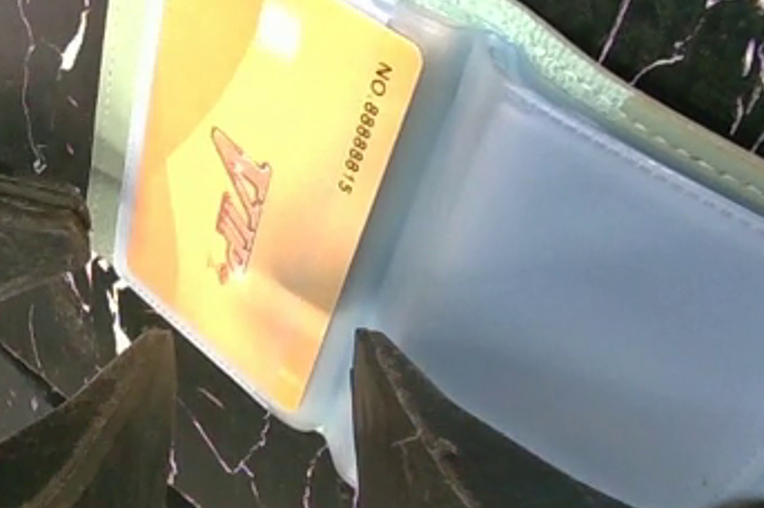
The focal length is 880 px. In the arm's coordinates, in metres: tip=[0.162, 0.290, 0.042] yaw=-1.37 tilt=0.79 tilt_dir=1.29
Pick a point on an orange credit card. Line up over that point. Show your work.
Orange credit card: at (281, 88)
Where the gripper would land: (331, 310)
Offset right in the image ≈ -0.012 m
Offset up in the image ≈ 0.039 m
Image right, in the arm's axes = (cos(yaw), sin(yaw)) = (cos(-1.37), sin(-1.37)) = (0.199, -0.980)
Image up, in the arm's axes = (-sin(yaw), cos(yaw)) = (0.980, 0.199)
Move = offset right × image right + offset up × image up = -0.012 × (0.199, -0.980) + 0.039 × (0.980, 0.199) = (0.036, 0.020) m
New position = tip + move = (0.162, 0.290) + (0.036, 0.020) = (0.198, 0.310) m
Distance to move = √(0.036² + 0.020²) = 0.041 m
Lined up before moving (within 0.02 m)? 0.041 ≥ 0.02, so no
